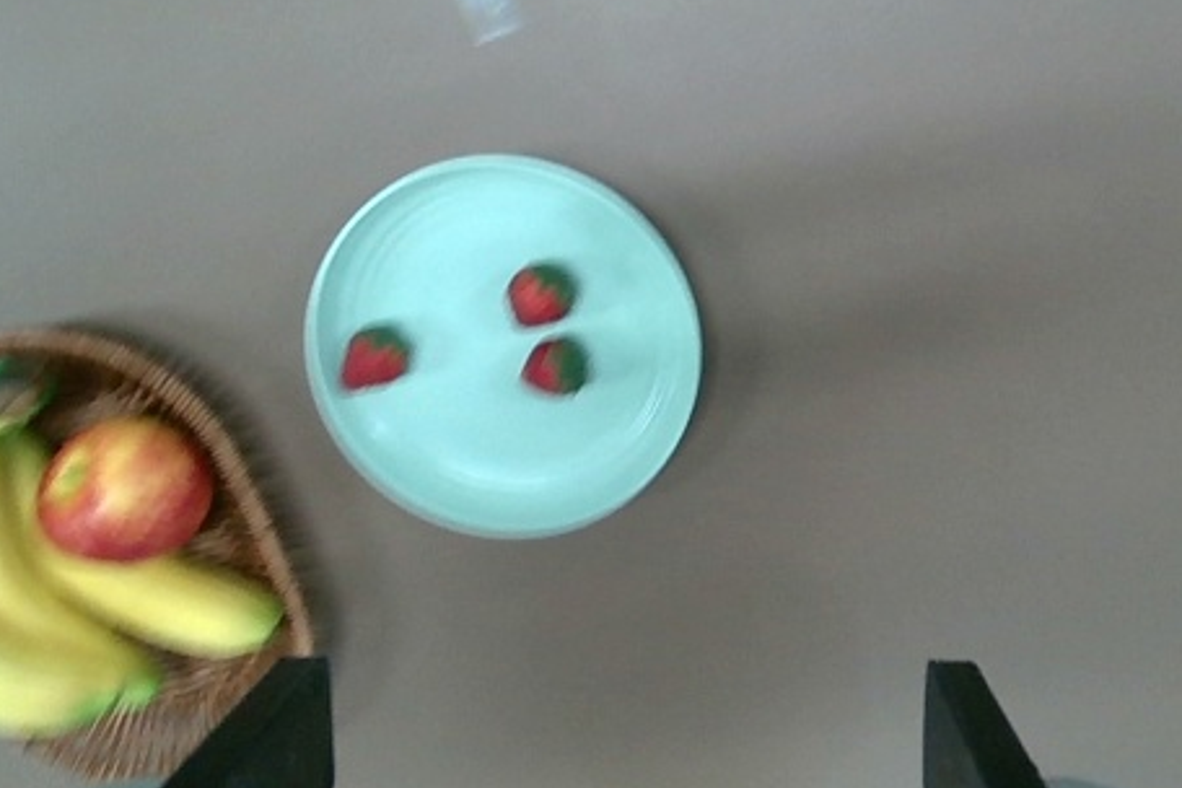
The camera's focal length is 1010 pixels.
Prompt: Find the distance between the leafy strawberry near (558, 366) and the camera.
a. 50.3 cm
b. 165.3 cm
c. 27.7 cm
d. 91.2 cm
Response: a.

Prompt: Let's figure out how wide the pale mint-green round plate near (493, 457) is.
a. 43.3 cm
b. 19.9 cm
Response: b.

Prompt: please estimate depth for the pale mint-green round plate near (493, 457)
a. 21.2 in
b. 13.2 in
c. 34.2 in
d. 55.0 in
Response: a.

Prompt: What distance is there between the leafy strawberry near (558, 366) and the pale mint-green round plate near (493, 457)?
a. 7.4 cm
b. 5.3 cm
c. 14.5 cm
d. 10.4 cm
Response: a.

